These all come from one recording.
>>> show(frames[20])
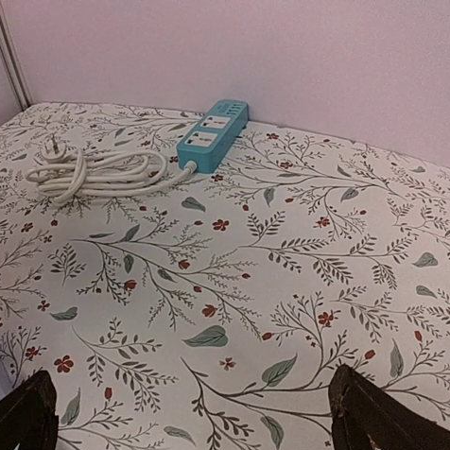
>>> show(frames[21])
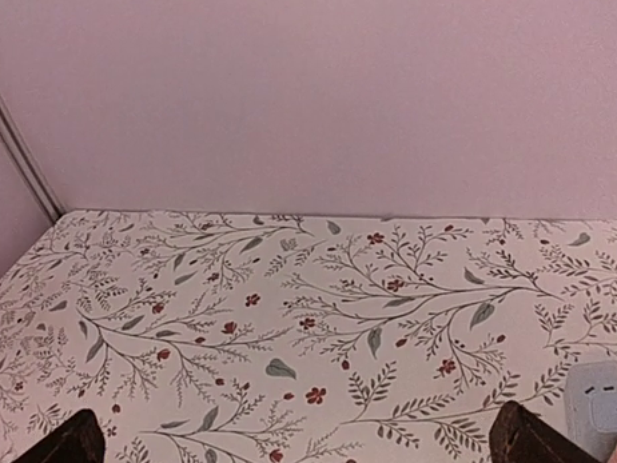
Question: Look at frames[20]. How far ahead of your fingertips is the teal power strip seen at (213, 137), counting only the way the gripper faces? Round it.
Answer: About 14 inches

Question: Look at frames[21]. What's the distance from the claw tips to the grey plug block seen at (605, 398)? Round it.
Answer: About 8 inches

